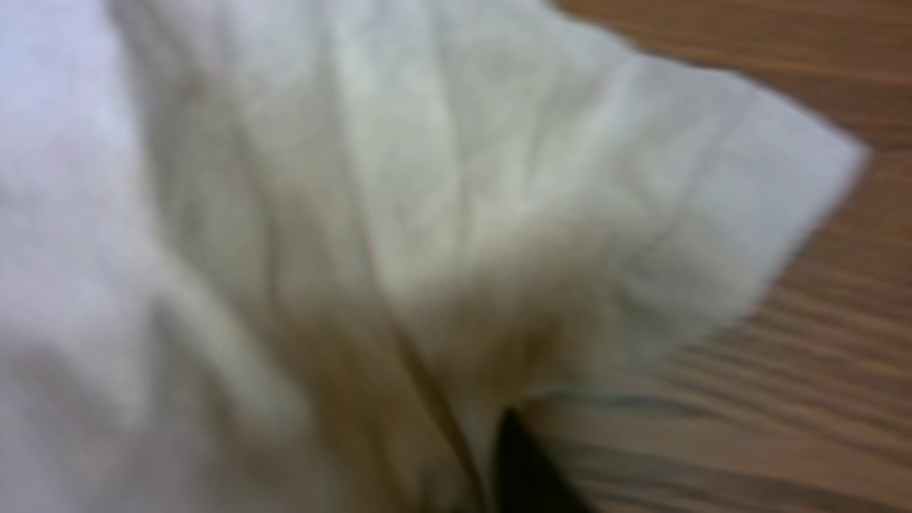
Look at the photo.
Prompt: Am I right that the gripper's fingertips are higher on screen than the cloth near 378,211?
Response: No.

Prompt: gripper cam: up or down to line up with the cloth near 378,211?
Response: Up.

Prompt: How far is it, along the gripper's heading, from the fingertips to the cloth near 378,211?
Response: ~5 centimetres.

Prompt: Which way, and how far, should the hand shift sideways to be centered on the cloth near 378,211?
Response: Left by 2 centimetres.

